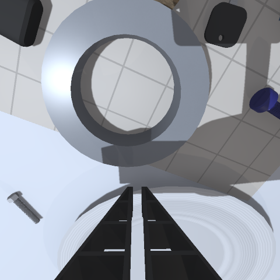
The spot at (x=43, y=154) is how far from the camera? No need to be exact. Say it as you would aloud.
one hundred sixty-seven millimetres
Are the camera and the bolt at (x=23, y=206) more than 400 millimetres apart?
no
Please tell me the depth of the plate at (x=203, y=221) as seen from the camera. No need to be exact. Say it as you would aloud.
two hundred one millimetres
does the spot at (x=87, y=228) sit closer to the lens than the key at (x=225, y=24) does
no
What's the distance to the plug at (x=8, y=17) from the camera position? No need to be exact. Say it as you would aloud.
one hundred seven millimetres
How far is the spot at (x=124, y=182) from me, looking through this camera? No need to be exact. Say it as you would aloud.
one hundred eighty-three millimetres
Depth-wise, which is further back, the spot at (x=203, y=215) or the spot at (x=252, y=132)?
the spot at (x=203, y=215)
